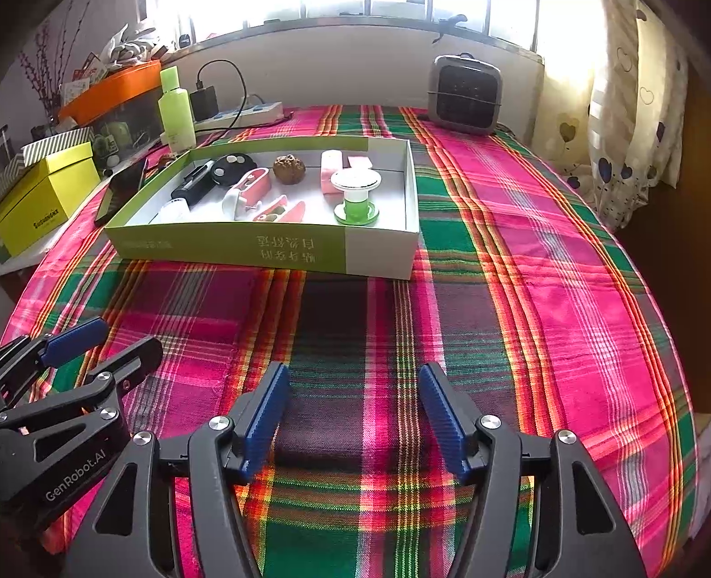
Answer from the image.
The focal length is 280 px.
- pixel [304, 393] behind pixel [353, 471] (depth) (millimeters): 22
- pixel [353, 471] to pixel [393, 271] straight line (millimeters): 107
- pixel [309, 497] distance from pixel [319, 358] (millimeters): 66
- measured depth of pixel [309, 497] (millimeters): 87
